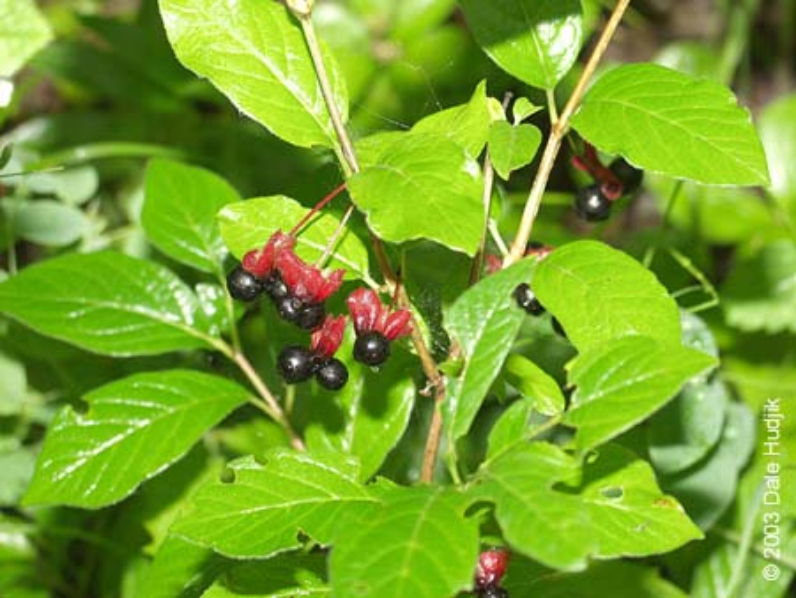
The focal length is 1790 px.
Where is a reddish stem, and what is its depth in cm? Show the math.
Pixel: (317, 209)
Endpoints: (289, 234), (344, 183)
Size in the image = sqrt((344 - 289)^2 + (234 - 183)^2) = 75 px
Actual size: about 2.0 cm
Distance = focal length * actual size / size in the image = 1790 * 2.0 / 75 = 47.7 cm
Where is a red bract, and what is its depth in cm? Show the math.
Pixel: (306, 278)
Endpoints: (276, 262), (333, 292)
Size in the image = sqrt((333 - 276)^2 + (292 - 262)^2) = 64 px
Actual size: about 1.7 cm
Distance = focal length * actual size / size in the image = 1790 * 1.7 / 64 = 47.5 cm
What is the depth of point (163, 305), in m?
0.566
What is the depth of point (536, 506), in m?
0.402
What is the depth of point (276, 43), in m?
0.485
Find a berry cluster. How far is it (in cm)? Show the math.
Pixel: (312, 315)
Endpoints: (243, 259), (382, 361)
Size in the image = sqrt((382 - 243)^2 + (361 - 259)^2) = 172 px
Actual size: about 4.5 cm
Distance = focal length * actual size / size in the image = 1790 * 4.5 / 172 = 46.8 cm
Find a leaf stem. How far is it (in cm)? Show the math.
Pixel: (375, 241)
Endpoints: (301, 11), (428, 478)
Size in the image = sqrt((428 - 301)^2 + (478 - 11)^2) = 484 px
Actual size: about 12.6 cm
Distance = focal length * actual size / size in the image = 1790 * 12.6 / 484 = 46.6 cm
